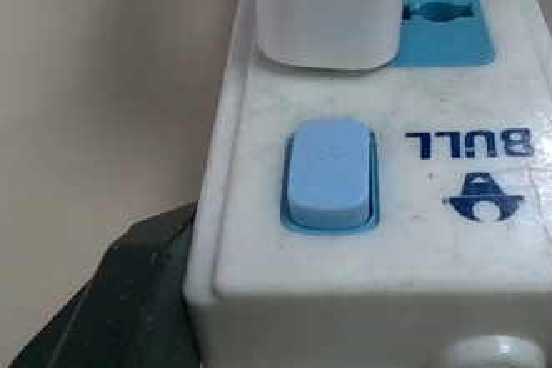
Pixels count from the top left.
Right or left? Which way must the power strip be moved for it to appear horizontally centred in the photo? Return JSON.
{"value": "left"}
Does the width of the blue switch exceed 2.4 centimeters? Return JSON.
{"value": false}
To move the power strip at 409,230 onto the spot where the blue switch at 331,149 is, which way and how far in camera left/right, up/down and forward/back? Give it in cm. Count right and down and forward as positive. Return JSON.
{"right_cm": -1.0, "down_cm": -1.1, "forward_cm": 0.6}
